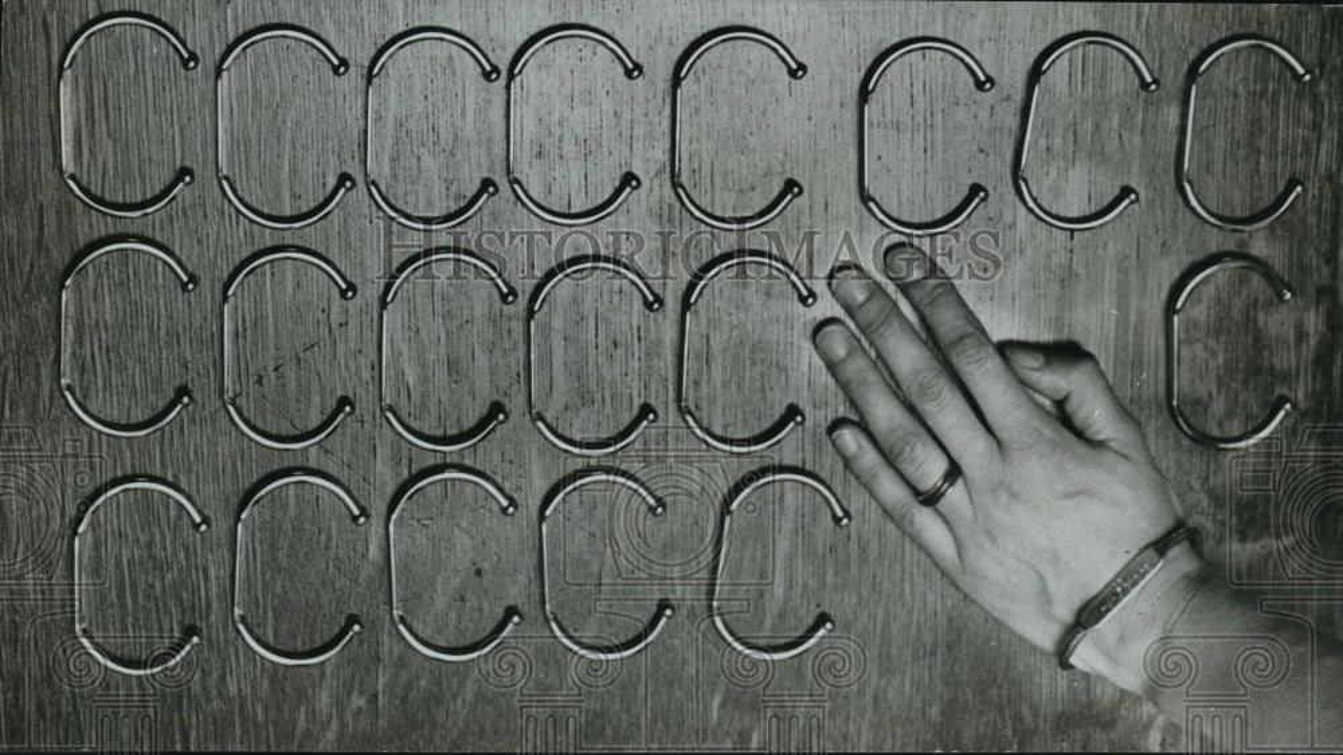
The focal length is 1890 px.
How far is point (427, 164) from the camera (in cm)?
88.1
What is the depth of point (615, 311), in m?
0.889
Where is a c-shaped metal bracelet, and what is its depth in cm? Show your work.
Pixel: (65, 121)
Edge pixels: (118, 215), (124, 11)
Apparent span = √((124 - 118)² + (215 - 11)²) = 204 px
Real span ≈ 9.5 cm
Depth = focal length × real span / apparent span = 1890 × 9.5 / 204 = 88.0 cm
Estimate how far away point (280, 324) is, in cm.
88.6
